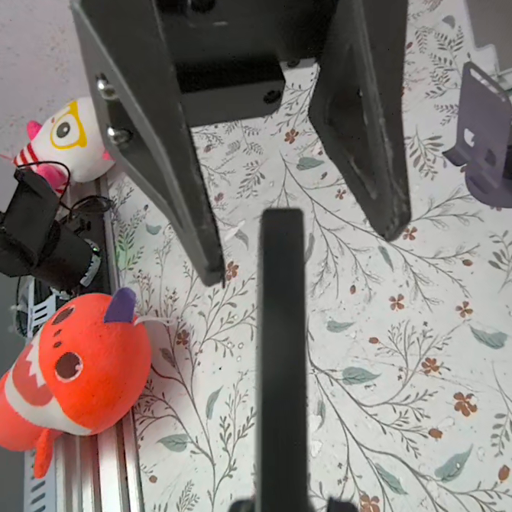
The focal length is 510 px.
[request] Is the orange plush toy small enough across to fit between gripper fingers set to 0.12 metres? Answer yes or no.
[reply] yes
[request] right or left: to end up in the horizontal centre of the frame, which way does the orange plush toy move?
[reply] right
